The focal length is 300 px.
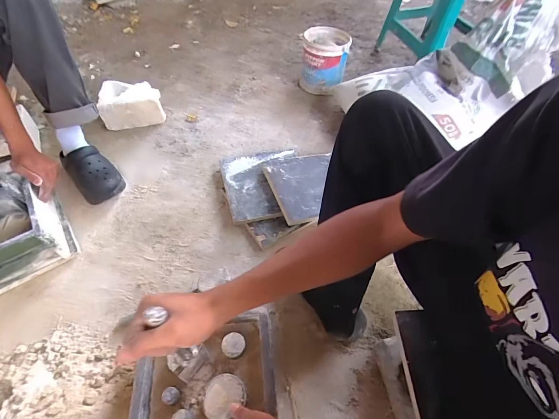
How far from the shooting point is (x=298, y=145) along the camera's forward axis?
1043 millimetres

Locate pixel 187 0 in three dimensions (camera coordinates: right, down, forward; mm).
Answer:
(-489, -1107, 1604)

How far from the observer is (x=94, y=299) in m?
0.717

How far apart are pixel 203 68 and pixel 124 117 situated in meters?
0.433

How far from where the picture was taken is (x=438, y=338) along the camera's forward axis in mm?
521

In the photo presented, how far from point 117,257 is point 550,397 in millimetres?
830

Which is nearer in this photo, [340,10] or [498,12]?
[498,12]

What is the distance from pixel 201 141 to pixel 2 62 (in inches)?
20.17

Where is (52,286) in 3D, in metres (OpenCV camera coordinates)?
(-0.540, 0.183, 0.721)

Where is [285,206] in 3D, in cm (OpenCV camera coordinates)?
(1.7, -0.7, 82.9)

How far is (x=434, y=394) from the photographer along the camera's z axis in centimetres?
48.3

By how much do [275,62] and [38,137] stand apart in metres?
0.930

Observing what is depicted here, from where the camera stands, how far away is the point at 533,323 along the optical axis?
0.769ft

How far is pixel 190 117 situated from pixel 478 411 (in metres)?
1.091

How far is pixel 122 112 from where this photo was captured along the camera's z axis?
987mm

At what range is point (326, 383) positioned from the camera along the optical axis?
0.644 metres

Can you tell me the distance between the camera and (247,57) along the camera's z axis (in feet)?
4.408

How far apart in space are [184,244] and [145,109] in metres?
0.500

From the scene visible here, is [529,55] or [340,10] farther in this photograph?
[340,10]

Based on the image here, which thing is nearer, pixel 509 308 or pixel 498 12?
pixel 509 308

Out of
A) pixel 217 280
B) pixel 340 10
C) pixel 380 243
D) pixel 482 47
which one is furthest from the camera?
pixel 340 10

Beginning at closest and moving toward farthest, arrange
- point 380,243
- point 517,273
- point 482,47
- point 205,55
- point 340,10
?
point 517,273, point 380,243, point 482,47, point 205,55, point 340,10

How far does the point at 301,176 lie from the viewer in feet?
2.970
